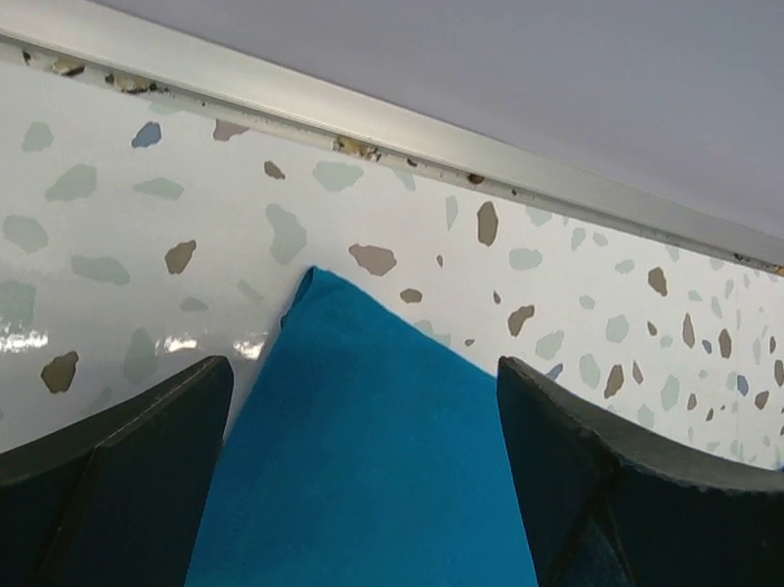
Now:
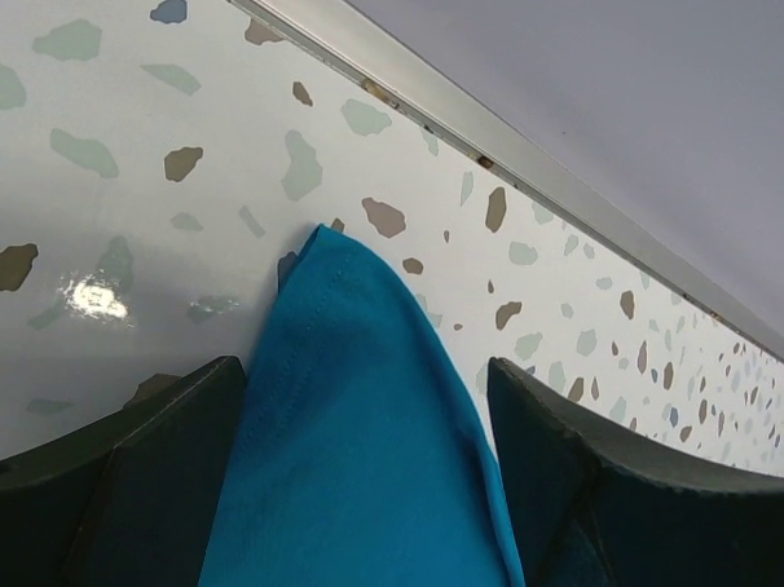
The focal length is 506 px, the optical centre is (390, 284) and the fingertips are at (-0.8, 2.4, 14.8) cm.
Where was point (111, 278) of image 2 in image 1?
[139, 363]
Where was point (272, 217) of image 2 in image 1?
[267, 283]
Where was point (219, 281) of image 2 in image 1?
[230, 346]
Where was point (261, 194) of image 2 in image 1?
[254, 266]
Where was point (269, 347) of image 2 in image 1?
[272, 381]
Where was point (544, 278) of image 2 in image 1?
[553, 277]
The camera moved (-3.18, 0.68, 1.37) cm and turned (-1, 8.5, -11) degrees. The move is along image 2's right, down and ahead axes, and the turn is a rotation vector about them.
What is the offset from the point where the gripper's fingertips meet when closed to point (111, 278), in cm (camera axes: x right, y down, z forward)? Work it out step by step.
In image 1: (139, 363)
Lens distortion: small
Without the rotation = (139, 363) rotated by (1, -8.5, 11) degrees = (27, 300)
Shift in x = 27 - 111 = -84 px
Pixels from centre = 27 - 390 = -363 px
Depth = (focal length * move right - pixels from centre * move ahead) / shift = (506 * (-3.18) - (-363) * 1.37) / (-84) = (-1609.08 - (-497.31)) / (-84) = -1111.77 / (-84) = 13.2 cm
Right of the camera = (x - centre x) * depth / focal length = (111 - 390) * 13.2 / 506 = -7.3 cm
Down from the camera = (y - centre y) * depth / focal length = (278 - 284) * 13.2 / 506 = -0.2 cm
Offset = (right, down, depth) - fingertips = (-7.3, -0.2, 13.2) - (-0.8, 2.4, 14.8) = (-6.5, -2.6, -1.6) cm
Between the fingers? no
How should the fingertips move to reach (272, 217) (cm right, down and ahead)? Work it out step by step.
In image 1: (267, 283)
Lens distortion: small
Without the rotation = (267, 283) rotated by (1, -8.5, 11) degrees = (188, 242)
Shift in x = 188 - 272 = -84 px
Pixels from centre = 188 - 390 = -202 px
Depth = (focal length * move right - pixels from centre * move ahead) / shift = (506 * (-3.18) - (-202) * 1.37) / (-84) = (-1609.08 - (-276.74)) / (-84) = -1332.34 / (-84) = 15.9 cm
Right of the camera = (x - centre x) * depth / focal length = (272 - 390) * 15.9 / 506 = -3.7 cm
Down from the camera = (y - centre y) * depth / focal length = (217 - 284) * 15.9 / 506 = -2.1 cm
Offset = (right, down, depth) - fingertips = (-3.7, -2.1, 15.9) - (-0.8, 2.4, 14.8) = (-2.9, -4.5, 1.1) cm
Between the fingers? no
